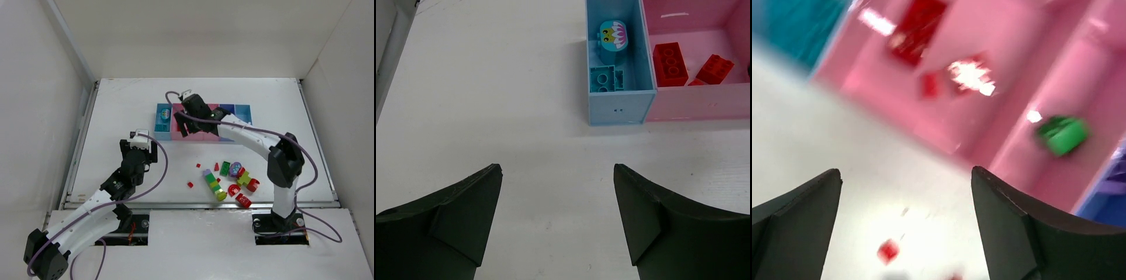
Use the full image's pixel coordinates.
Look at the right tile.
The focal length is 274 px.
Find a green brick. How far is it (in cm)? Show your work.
Position in the image: (1064, 135)
Edges: (1050, 117), (1076, 147)
Span in pixels = √((1076 - 1050)² + (147 - 117)²) = 40 px
Physical span ≈ 3.7 cm
Distance = focal length × physical span / span in pixels = 274 × 3.7 / 40 = 25.3 cm
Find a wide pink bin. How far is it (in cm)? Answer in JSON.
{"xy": [893, 101], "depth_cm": 26.6}
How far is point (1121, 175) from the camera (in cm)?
25.3
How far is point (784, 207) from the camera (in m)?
0.091
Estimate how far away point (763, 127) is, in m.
0.273
